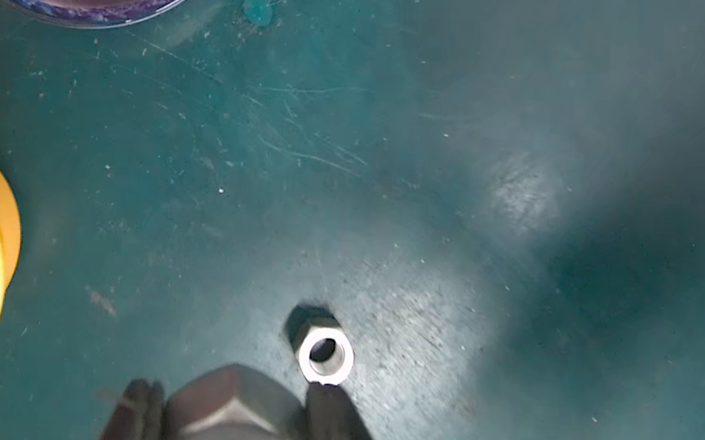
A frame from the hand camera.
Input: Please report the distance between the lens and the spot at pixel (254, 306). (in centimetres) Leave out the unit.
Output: 25.1
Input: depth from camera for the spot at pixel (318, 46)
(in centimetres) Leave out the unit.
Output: 23.9
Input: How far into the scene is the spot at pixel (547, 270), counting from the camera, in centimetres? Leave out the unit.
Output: 29.0
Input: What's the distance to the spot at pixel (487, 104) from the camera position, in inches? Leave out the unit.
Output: 10.5
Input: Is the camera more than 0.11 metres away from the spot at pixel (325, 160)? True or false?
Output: true
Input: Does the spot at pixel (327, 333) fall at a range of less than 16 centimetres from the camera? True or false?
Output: false
